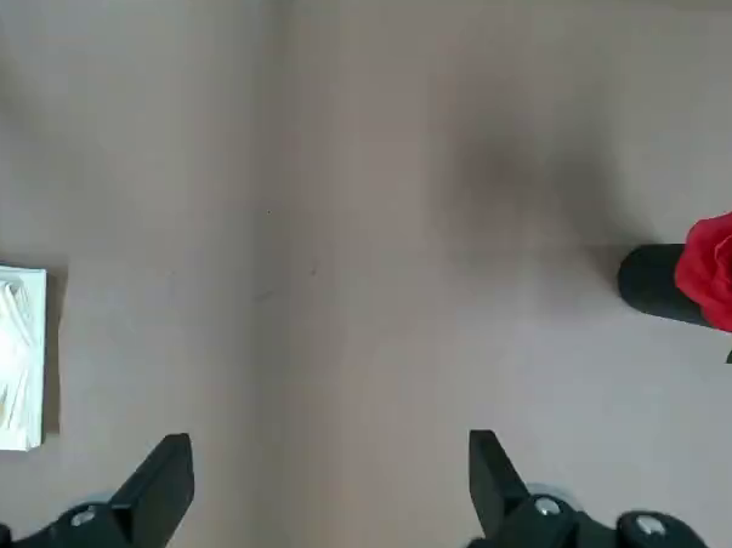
(1) Checking: how far is the cloth at pixel (x=1, y=354) from my camera right now? Reply in plain English.
Solution: It's about 0.639 m away.
(2) How far from the camera would you say point (x=168, y=213) is? Reply in plain English.
Solution: The camera is 0.638 m from point (x=168, y=213).
(3) Range to point (x=351, y=39)? Reply in plain English.
Solution: Close to 0.628 m.
(4) Compute the depth of point (x=308, y=452) in camera coordinates. Reply in plain English.
Solution: 0.652 m.
(5) What is the depth value of point (x=234, y=381)? Reply in plain English.
Solution: It's about 0.647 m away.
(6) What is the distance between the camera and point (x=533, y=247)? Reply in plain English.
Solution: It's roughly 0.639 m from the lens.
